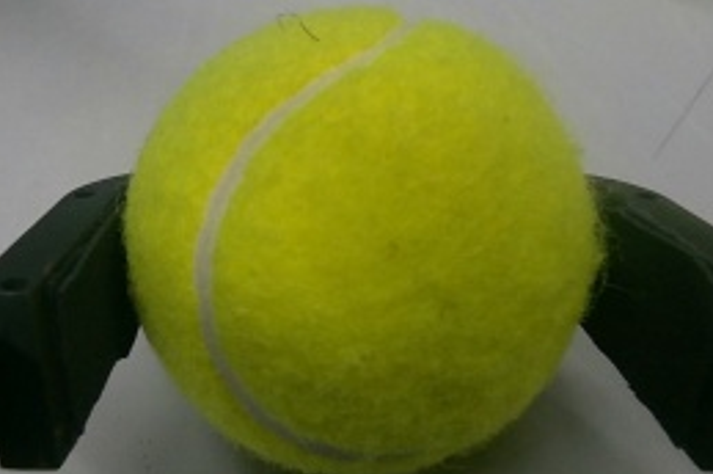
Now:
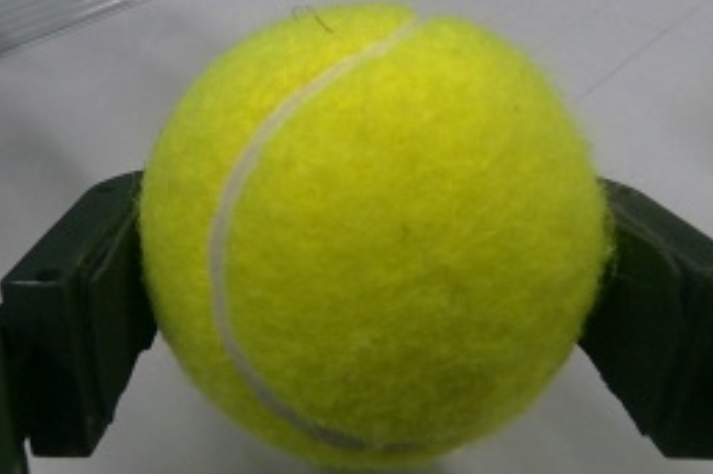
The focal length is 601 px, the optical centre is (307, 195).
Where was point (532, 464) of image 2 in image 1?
hidden
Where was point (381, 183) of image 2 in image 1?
moved
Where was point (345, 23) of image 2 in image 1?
moved
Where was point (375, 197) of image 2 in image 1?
moved
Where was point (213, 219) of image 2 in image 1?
moved
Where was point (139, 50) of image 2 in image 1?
out of view
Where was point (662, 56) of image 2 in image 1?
out of view
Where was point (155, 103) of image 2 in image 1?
out of view
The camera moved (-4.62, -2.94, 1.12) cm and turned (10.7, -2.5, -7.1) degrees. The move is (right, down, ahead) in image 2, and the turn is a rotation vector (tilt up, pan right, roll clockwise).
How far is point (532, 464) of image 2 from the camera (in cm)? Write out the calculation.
In image 1: hidden, so can't triangulate
Estimated depth: about 12.3 cm
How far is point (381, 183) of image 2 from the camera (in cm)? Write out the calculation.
In image 1: it moved, so can't triangulate
Estimated depth: about 5.2 cm
